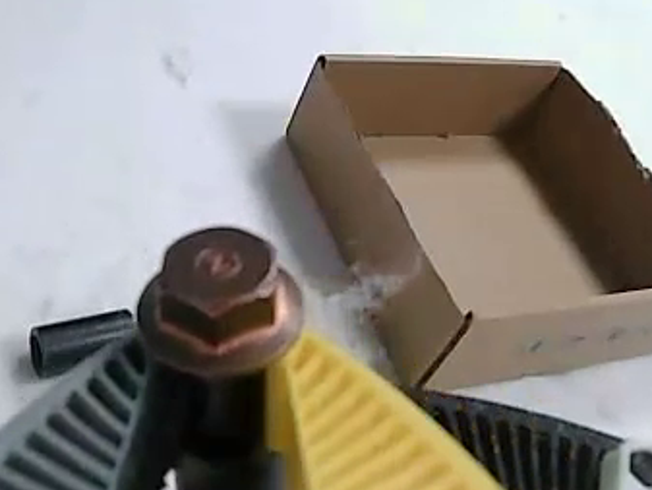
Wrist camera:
(1) What depth would a depth sensor at the camera report for the copper bolt at (217,295)? [centimetres]
Solution: 10.9
(2) What depth would a depth sensor at the camera report for pixel (99,223)? [centimetres]
Solution: 34.2
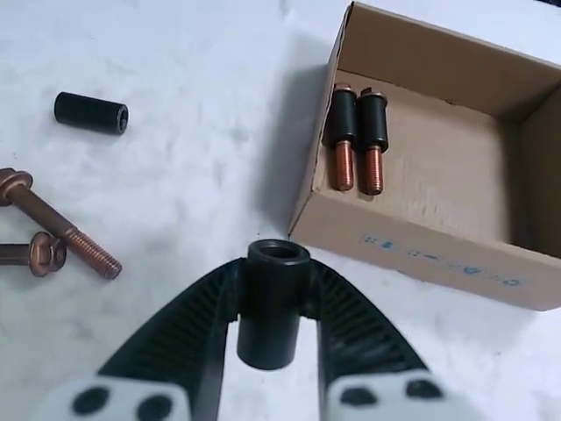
(3) What depth would a depth sensor at the camera report for the box at (412,251)? [centimetres]
Solution: 19.5
(4) What depth would a depth sensor at the camera report for the sleeve at (269,319)? [centimetres]
Solution: 12.1
